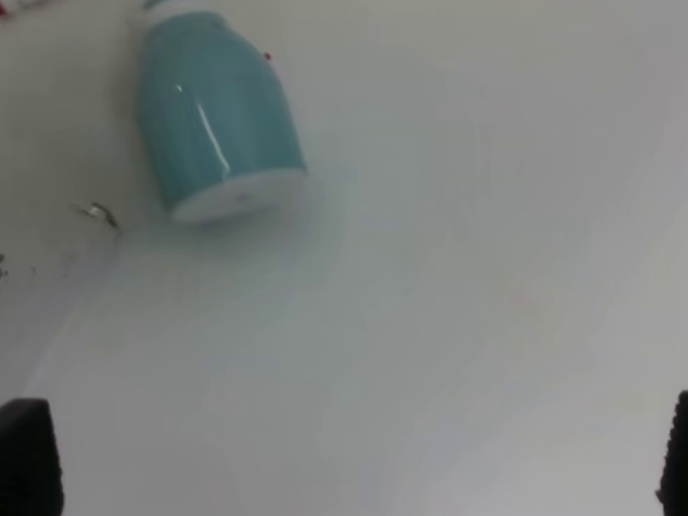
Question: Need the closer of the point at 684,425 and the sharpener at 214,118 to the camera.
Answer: point at 684,425

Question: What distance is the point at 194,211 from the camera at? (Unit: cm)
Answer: 31.0

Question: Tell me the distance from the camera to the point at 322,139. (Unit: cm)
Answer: 38.1

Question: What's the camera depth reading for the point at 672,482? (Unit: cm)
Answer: 12.0

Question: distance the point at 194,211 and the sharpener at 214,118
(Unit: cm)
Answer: 4.4

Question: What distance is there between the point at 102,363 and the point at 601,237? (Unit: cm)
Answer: 25.5

